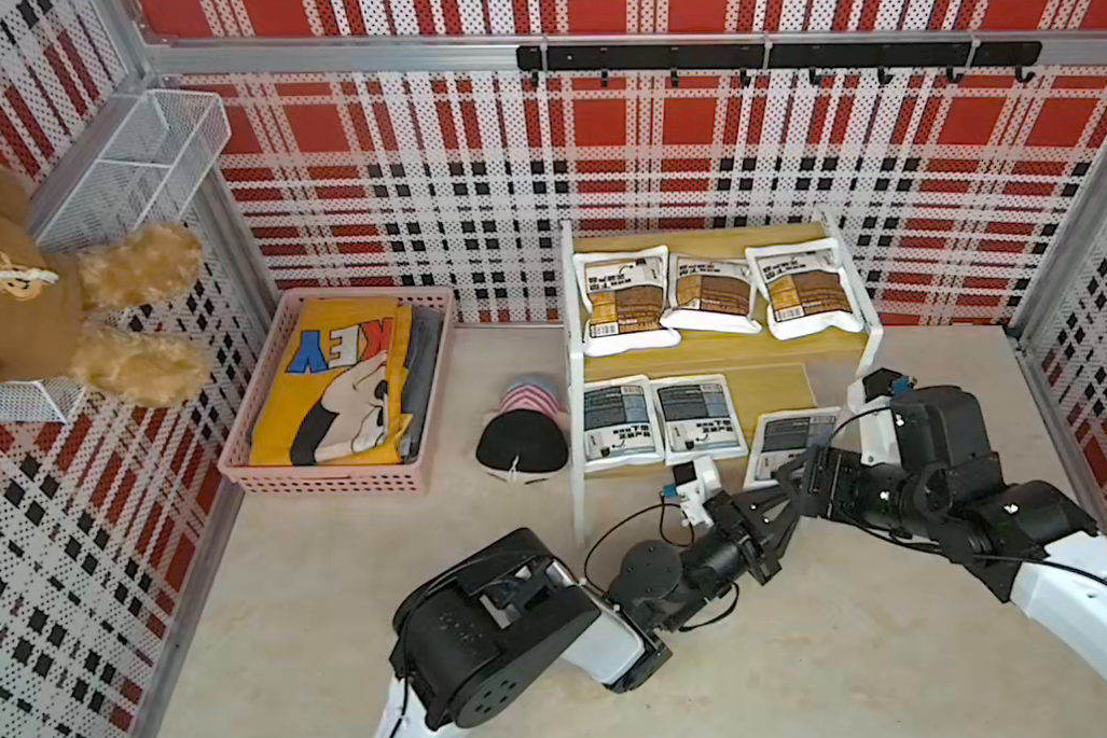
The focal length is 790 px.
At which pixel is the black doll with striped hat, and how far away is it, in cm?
(524, 443), 99.9 cm
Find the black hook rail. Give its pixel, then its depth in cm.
(810, 57), 92.8 cm
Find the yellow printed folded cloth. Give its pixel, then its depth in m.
(336, 393), 1.063 m
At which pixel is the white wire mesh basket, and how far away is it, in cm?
(152, 164), 79.3 cm
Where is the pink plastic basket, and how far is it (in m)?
(340, 395), 1.063 m
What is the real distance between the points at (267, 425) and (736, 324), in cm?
66.6
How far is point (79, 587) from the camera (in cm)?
82.2
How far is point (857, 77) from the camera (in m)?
0.972
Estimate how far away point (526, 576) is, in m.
0.616
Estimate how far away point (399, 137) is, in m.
1.025
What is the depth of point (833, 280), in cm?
78.6
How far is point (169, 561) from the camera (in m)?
0.984
